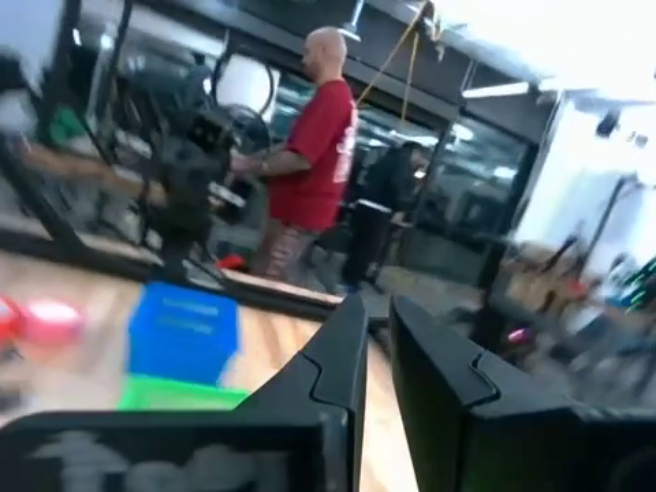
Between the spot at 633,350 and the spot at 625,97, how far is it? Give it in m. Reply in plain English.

The Euclidean distance from the spot at 625,97 to the spot at 633,350 measures 2.12 m.

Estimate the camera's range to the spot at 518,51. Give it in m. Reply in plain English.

The spot at 518,51 lies at roughly 3.81 m from the camera.

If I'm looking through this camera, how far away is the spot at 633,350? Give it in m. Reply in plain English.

In this image, the depth of the spot at 633,350 is roughly 3.34 m.

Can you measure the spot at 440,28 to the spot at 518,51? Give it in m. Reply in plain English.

The real-world distance between the spot at 440,28 and the spot at 518,51 is approximately 0.72 m.

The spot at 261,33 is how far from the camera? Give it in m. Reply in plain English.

From the look of it, the spot at 261,33 is 3.88 m from the camera.

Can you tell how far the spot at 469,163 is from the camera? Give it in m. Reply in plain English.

The depth of the spot at 469,163 is 4.18 m.

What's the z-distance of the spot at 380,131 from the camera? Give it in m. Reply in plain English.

In camera coordinates, the spot at 380,131 has a depth of 4.16 m.

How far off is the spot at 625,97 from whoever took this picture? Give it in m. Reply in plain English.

From the look of it, the spot at 625,97 is 3.69 m from the camera.

